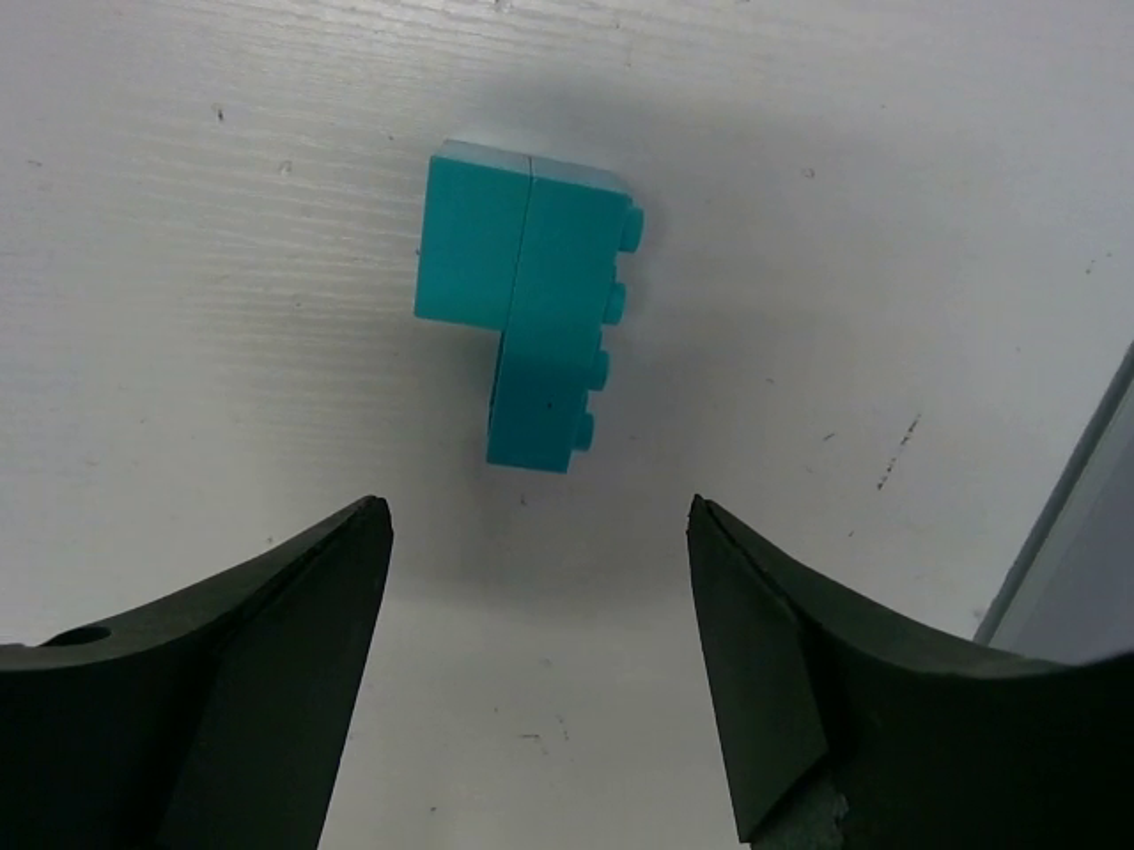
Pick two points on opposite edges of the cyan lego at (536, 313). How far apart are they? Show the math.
Real size: about 3.8 cm
Edge pixels: (417, 291), (601, 326)
Size in pixels = sqrt((601 - 417)^2 + (326 - 291)^2) = 187 px
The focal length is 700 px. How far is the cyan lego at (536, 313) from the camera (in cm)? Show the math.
Distance from the camera = focal length * real size / size in pixels = 700 * 3.8 / 187 = 14.2 cm
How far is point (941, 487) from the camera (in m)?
0.21
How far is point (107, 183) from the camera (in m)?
0.15
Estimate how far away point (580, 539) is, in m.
0.21
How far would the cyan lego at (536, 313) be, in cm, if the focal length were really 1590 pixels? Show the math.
Distance from the camera = focal length * real size / size in pixels = 1590 * 3.8 / 187 = 32.3 cm
